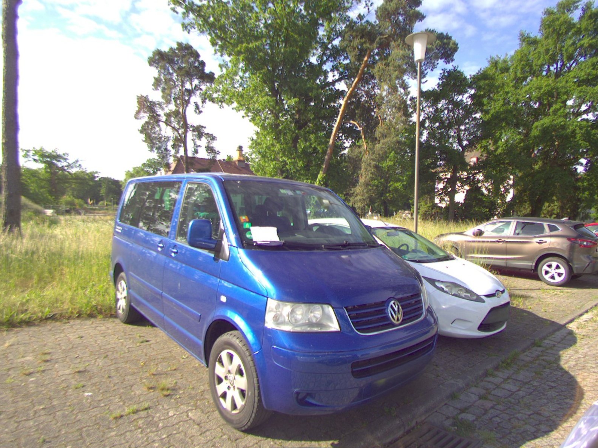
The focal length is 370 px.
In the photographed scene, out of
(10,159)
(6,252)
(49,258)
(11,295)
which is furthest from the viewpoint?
(10,159)

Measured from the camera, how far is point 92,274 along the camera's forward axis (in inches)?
246

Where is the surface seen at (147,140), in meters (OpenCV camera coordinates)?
(-18.10, -9.59, 44.70)

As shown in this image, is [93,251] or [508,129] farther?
[508,129]

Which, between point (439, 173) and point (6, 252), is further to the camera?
point (439, 173)

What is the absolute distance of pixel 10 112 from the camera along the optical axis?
1196cm

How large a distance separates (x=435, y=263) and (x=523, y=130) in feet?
173

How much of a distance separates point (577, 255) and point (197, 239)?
9192mm

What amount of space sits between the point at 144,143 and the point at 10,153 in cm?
3487

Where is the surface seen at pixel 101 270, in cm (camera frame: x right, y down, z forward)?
(-316, 72, 603)

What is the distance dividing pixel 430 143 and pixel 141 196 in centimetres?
3713

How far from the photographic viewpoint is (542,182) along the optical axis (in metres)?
41.4

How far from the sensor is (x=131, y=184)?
17.7 feet

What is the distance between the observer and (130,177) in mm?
5492

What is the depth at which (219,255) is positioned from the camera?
118 inches

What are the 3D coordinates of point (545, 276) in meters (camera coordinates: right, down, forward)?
(6.03, 1.23, 8.95)

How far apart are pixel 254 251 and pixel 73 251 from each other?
205 inches

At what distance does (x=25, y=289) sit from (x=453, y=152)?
119 feet

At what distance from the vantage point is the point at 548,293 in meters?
7.83

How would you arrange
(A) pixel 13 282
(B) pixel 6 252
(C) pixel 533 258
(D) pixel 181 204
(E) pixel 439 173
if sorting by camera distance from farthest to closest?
(E) pixel 439 173, (C) pixel 533 258, (B) pixel 6 252, (A) pixel 13 282, (D) pixel 181 204

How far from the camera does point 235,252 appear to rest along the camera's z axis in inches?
111

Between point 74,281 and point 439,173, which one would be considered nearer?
point 74,281

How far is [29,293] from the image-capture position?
5.48m
